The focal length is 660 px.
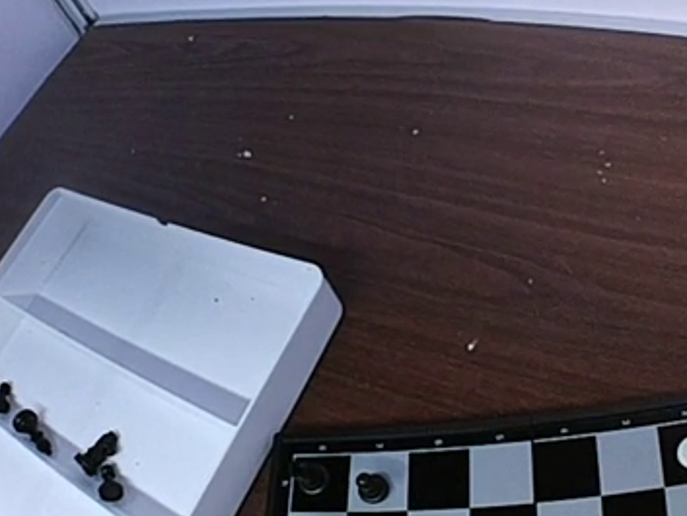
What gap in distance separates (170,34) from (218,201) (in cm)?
28.3

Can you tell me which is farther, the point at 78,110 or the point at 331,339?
the point at 78,110

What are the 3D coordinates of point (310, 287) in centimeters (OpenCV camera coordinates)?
(-2.0, 1.8, 40.9)

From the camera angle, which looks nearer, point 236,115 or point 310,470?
point 310,470

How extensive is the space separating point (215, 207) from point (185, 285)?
0.07 meters

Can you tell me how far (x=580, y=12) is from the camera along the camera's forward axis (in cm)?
50.3

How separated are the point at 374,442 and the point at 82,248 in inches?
12.34

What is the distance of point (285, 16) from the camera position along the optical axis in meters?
0.62

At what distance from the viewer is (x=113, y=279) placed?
490mm

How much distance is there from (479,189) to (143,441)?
27.4 centimetres

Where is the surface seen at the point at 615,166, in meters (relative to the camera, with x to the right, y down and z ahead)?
(0.180, -0.058, 0.408)

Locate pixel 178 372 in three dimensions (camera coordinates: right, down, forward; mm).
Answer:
(-108, 76, 423)

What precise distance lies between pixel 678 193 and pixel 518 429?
185 mm

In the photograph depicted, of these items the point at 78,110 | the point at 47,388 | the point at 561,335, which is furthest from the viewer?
the point at 78,110

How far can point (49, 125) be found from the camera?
0.66 m

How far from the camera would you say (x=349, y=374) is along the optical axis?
388 millimetres

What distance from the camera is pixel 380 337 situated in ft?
1.30

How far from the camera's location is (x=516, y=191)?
16.59 inches

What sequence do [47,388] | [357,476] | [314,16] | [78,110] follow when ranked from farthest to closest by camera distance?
[78,110] > [314,16] > [47,388] > [357,476]

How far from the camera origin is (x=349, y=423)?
37.1cm

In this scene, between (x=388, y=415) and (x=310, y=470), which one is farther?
(x=388, y=415)

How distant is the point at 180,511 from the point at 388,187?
0.835 ft

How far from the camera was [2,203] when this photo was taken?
610 mm
